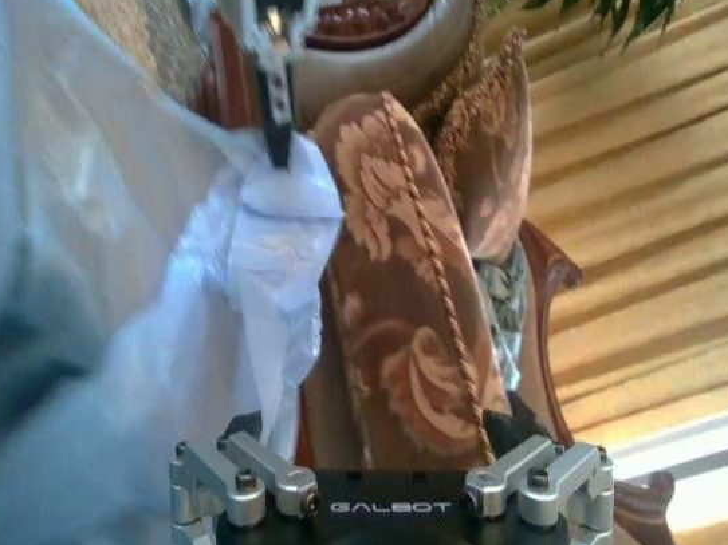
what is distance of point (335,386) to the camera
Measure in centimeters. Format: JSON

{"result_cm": 68.6}

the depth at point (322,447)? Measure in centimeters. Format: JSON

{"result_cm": 67.9}

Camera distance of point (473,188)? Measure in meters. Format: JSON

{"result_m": 0.837}

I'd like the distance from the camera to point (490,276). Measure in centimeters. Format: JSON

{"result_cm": 124.8}

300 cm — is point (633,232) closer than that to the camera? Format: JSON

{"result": true}

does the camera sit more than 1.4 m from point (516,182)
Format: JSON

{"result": false}

